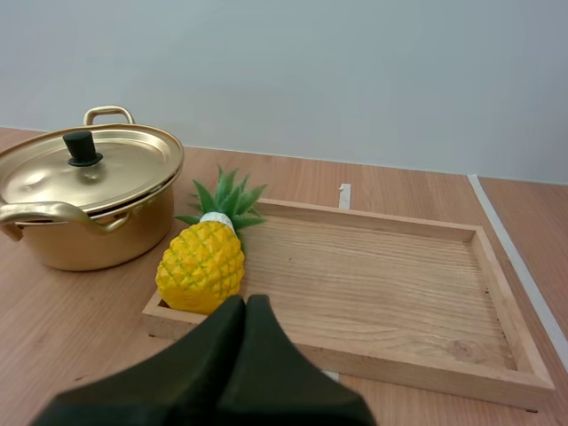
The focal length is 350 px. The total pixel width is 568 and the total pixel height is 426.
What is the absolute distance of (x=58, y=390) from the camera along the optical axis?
0.714 feet

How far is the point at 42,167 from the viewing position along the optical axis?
30.2cm

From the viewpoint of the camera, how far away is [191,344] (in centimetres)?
7.7

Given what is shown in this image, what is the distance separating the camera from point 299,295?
0.900 feet

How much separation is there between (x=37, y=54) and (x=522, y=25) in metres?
0.599

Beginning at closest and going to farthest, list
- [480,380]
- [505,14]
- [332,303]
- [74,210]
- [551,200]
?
[480,380]
[74,210]
[332,303]
[505,14]
[551,200]

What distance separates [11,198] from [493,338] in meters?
0.379

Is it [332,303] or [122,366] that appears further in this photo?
[332,303]

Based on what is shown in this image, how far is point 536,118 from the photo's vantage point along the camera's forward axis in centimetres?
40.2

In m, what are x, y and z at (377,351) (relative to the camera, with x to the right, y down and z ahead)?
(0.058, 0.086, 0.219)

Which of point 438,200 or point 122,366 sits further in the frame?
point 438,200

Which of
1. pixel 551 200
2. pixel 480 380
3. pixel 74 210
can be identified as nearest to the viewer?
pixel 480 380

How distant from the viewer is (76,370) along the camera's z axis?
0.228 meters

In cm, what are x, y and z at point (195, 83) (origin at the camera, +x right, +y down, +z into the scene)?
(-12.0, -17.4, 45.4)

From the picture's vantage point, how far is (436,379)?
0.704 feet

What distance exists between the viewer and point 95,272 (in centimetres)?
30.2

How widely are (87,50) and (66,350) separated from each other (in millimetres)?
396

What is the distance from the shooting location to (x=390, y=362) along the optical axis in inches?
8.45

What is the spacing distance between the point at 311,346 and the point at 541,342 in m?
0.175

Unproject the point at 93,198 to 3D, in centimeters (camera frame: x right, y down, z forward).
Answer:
(-15.0, -1.4, 26.6)

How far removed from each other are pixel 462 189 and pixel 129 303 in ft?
1.278

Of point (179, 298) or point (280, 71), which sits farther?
point (280, 71)

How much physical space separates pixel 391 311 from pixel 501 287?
0.086 metres
